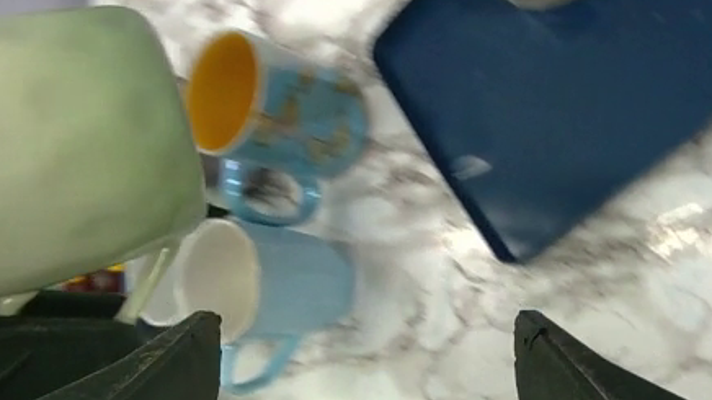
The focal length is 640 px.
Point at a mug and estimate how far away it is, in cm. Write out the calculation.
Pixel: (35, 162)
Edges: (35, 13), (35, 289)
Size in pixels = 289 - 13 = 276 px
Actual size ≈ 8.3 cm
Depth = focal length · actual size / size in pixels = 640 · 8.3 / 276 = 19.2 cm
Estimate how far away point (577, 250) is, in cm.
39.7
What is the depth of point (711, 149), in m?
0.356
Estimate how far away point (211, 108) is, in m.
0.464
